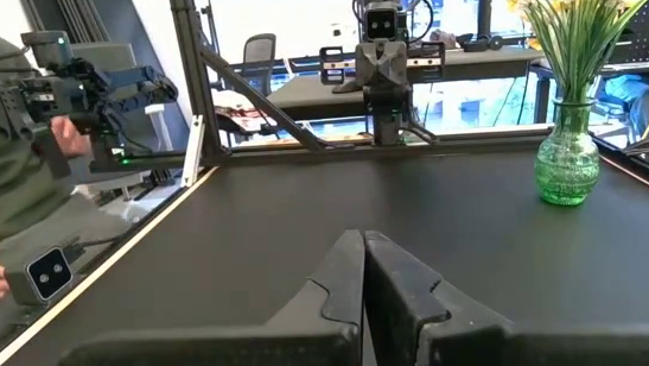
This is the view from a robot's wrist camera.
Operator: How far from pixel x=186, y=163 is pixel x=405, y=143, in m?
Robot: About 0.413 meters apart.
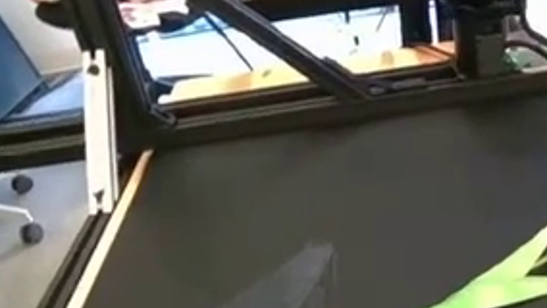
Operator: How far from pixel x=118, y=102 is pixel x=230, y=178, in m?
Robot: About 0.144 meters apart.
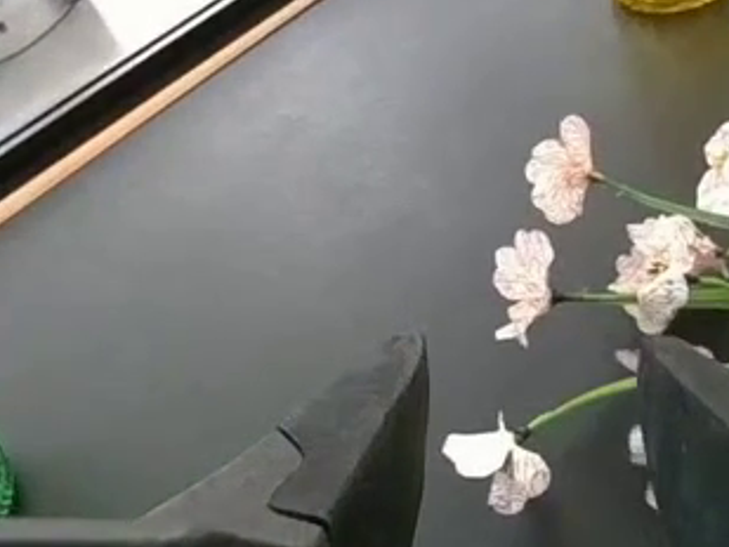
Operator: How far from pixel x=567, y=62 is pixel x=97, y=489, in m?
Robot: About 0.248 meters apart.
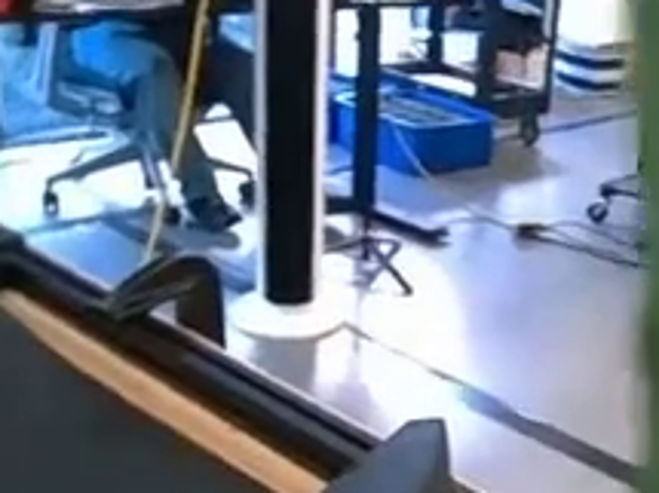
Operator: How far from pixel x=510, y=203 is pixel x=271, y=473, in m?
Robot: About 3.406 meters apart.
